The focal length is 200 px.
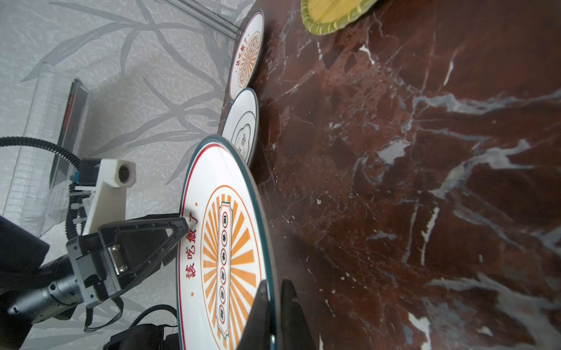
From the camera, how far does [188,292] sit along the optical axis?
8.40 inches

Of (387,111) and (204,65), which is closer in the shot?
(387,111)

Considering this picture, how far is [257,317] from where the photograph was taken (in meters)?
0.068

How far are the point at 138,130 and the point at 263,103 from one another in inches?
17.60

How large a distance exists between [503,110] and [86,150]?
2.479ft

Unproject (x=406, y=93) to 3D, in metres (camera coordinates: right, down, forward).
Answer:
(0.095, -0.056, 0.141)

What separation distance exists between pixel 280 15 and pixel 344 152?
306mm

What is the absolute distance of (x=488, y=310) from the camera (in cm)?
9.2

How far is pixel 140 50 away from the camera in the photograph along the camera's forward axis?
567 millimetres

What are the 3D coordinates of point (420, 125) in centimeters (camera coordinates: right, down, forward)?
(9.7, -3.1, 12.9)

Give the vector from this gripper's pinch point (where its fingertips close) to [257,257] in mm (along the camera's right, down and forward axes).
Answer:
(-8, -6, 21)

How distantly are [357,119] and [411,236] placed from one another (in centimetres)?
9.7

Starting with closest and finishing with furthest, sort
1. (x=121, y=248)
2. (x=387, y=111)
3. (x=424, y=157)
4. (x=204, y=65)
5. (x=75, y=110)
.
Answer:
(x=424, y=157), (x=387, y=111), (x=121, y=248), (x=75, y=110), (x=204, y=65)

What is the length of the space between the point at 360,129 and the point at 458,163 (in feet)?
0.237

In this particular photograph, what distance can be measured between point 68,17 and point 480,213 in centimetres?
82.4

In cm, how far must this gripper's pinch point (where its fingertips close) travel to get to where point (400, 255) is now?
8.9

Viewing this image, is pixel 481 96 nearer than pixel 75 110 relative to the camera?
Yes

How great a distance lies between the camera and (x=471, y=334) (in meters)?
0.095

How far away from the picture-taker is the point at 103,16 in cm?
52.1

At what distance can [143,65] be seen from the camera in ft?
1.883

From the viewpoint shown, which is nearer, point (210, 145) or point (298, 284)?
point (210, 145)

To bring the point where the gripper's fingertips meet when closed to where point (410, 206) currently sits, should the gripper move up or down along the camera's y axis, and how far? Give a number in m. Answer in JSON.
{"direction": "up", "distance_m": 0.033}

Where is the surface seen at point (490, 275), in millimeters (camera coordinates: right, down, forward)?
(103, 44, 93)

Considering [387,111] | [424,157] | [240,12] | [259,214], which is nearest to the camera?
[259,214]

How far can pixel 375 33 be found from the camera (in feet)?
0.562

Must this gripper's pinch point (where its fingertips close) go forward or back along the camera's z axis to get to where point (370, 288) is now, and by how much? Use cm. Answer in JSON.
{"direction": "forward", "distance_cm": 4.5}

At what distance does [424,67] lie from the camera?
13.3 cm
